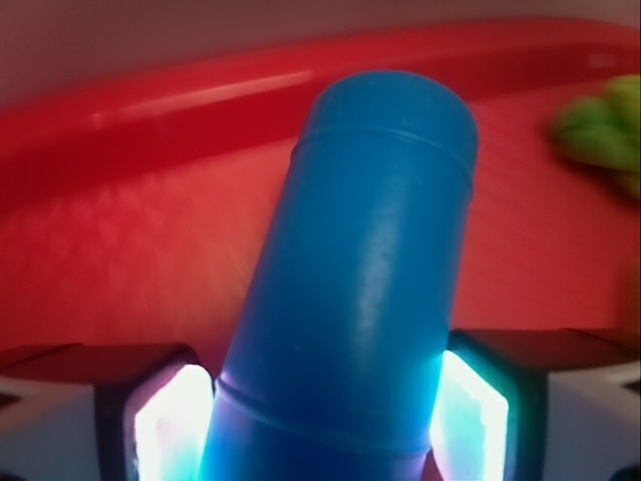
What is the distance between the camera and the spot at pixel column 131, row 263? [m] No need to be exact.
0.09
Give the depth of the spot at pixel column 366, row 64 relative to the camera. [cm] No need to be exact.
10
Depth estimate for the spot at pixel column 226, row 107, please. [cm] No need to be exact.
10
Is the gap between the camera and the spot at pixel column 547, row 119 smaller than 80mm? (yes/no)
no
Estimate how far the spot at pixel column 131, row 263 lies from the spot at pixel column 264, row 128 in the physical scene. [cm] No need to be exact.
6
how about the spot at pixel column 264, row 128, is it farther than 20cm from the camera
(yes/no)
no
